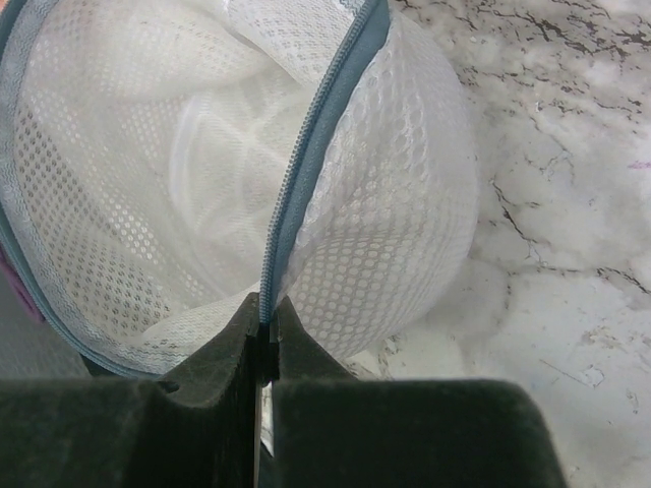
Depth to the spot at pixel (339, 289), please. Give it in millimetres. 142 mm from the camera.
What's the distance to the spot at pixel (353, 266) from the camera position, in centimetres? Roughly 14.0 cm.
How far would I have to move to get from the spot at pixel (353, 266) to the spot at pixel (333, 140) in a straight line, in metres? About 0.041 m, straight-line.
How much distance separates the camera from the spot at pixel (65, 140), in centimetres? Looks like 17.5 cm.
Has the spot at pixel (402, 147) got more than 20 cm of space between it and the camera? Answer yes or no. No.
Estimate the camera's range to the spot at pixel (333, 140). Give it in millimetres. 119 mm.
